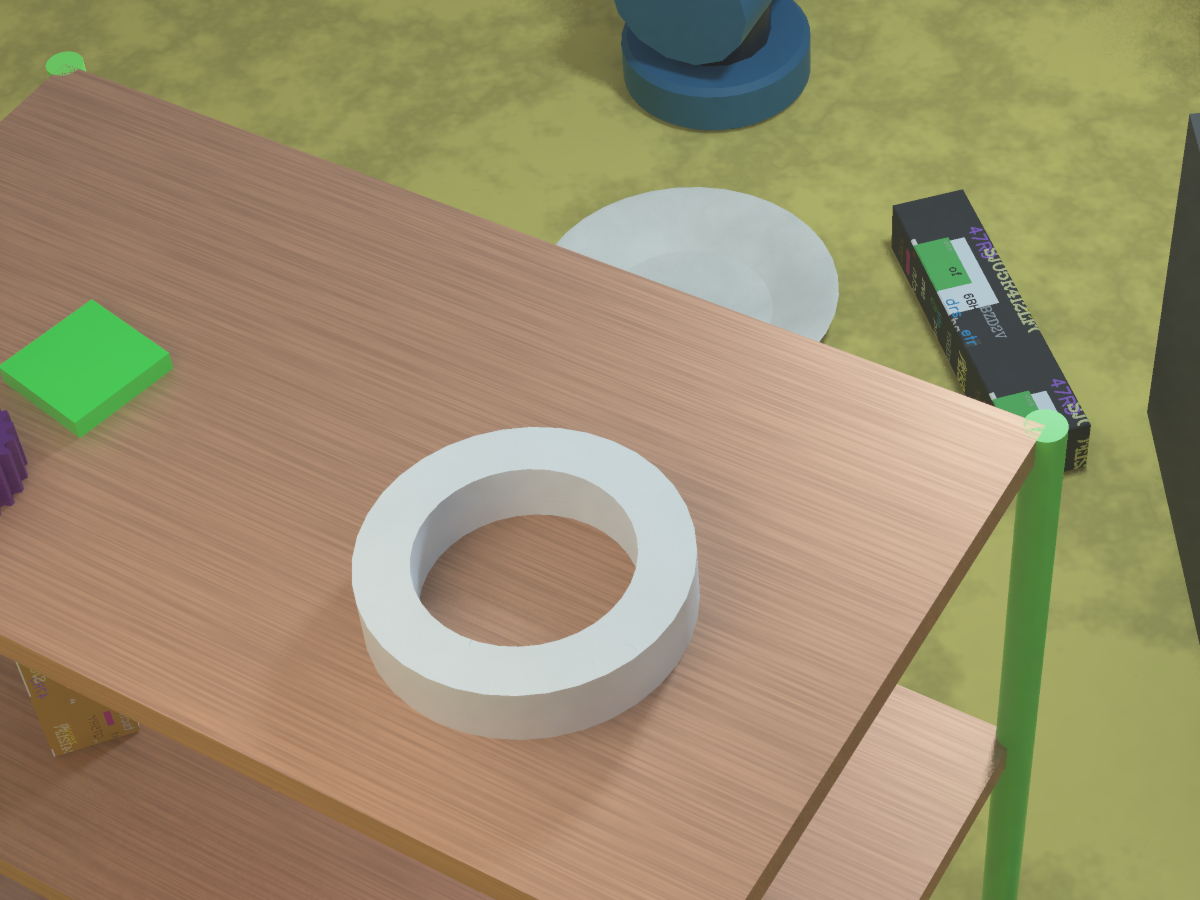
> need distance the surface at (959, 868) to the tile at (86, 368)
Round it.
Approximately 0.5 m
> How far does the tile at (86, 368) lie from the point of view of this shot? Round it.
Approximately 0.9 m
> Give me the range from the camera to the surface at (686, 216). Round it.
Approximately 1.5 m
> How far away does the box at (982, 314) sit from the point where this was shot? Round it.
Approximately 1.4 m
